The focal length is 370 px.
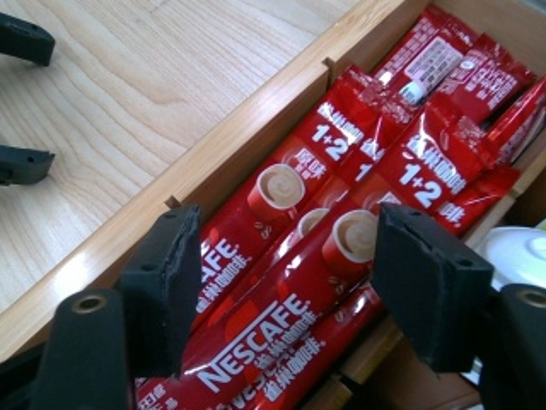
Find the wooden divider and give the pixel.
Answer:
[531,171]

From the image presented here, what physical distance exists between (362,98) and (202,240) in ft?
0.239

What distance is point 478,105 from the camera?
0.460 ft

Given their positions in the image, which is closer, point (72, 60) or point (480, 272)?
point (480, 272)

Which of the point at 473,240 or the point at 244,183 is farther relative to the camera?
the point at 244,183

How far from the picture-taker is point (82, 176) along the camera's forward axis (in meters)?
0.197

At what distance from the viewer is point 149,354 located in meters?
0.066

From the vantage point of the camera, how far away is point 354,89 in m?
0.130

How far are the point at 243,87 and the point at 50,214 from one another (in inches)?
4.92

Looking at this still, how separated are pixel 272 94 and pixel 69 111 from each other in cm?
15.2

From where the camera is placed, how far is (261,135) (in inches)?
4.69

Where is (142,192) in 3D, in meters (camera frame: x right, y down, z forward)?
(-0.039, -0.004, 0.110)

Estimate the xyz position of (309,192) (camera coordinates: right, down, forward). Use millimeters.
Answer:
(12, -4, 122)

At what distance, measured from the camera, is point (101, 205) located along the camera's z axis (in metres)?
0.190

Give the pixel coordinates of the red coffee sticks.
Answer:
(307,282)

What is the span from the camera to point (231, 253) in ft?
0.393

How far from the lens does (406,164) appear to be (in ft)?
0.353

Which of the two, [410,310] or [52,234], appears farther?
[52,234]

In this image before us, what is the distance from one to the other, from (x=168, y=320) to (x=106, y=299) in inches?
0.44
